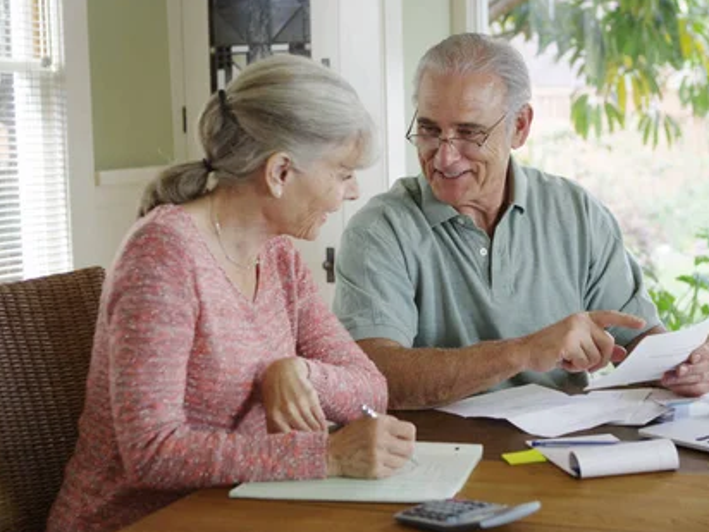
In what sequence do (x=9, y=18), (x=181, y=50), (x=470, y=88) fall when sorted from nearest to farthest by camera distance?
(x=470, y=88)
(x=9, y=18)
(x=181, y=50)

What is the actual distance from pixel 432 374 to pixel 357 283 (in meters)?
0.29

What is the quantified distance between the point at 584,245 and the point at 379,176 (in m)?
1.22

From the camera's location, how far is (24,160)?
11.4 ft

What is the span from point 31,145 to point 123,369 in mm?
1995

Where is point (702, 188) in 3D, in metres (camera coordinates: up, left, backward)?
(0.22, -1.00, -3.55)

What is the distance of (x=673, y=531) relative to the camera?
4.87 feet

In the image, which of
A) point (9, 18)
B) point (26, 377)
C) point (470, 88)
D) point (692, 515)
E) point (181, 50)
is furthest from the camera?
point (181, 50)

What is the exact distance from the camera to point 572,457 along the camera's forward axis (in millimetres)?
1732

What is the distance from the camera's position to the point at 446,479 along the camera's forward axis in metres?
1.66

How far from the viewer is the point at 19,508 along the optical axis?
6.18 ft

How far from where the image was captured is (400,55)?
12.0ft

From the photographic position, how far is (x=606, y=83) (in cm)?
360

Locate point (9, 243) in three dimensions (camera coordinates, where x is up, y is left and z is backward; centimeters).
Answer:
(6, 94, -344)

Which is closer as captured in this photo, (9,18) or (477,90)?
(477,90)

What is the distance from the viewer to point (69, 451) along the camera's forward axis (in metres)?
1.99

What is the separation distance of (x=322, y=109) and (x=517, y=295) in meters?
0.76

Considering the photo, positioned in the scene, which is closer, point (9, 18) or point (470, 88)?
point (470, 88)

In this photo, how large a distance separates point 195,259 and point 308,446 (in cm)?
31

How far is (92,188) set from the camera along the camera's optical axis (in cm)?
368

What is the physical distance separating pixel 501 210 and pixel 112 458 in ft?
3.40

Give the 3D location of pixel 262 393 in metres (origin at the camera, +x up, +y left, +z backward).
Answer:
(-0.19, 0.13, -1.84)

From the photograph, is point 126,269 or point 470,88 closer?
point 126,269
